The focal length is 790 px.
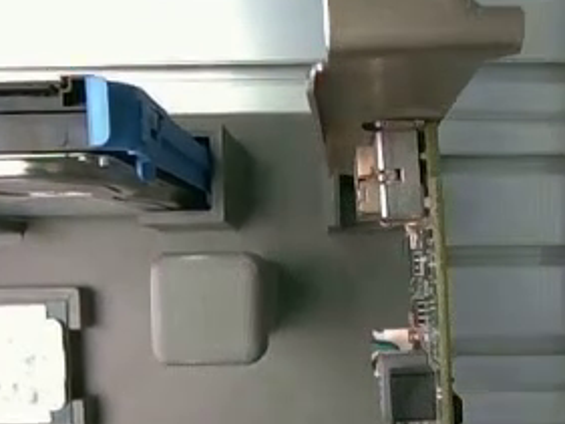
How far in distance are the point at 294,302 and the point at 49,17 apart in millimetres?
163

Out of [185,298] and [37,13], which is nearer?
[185,298]

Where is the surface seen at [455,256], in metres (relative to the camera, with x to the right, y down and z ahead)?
(0.076, 0.019, 0.344)

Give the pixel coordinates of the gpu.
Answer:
(435, 332)

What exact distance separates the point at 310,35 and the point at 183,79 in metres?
0.058

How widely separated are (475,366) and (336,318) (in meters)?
0.065

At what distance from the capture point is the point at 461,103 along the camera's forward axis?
1.139 ft

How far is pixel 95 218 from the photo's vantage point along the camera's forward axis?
1.159 ft

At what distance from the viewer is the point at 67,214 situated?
1.091 feet

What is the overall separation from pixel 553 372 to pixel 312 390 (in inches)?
4.21

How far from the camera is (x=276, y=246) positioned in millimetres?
346

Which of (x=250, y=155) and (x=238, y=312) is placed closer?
(x=238, y=312)

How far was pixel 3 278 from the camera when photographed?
35.3 centimetres

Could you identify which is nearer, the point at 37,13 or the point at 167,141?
the point at 167,141

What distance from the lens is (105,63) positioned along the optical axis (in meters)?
0.363

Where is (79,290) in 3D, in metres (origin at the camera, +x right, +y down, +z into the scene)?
(-0.085, 0.034, 0.341)

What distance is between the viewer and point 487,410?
13.28 inches

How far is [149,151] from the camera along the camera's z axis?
216 millimetres
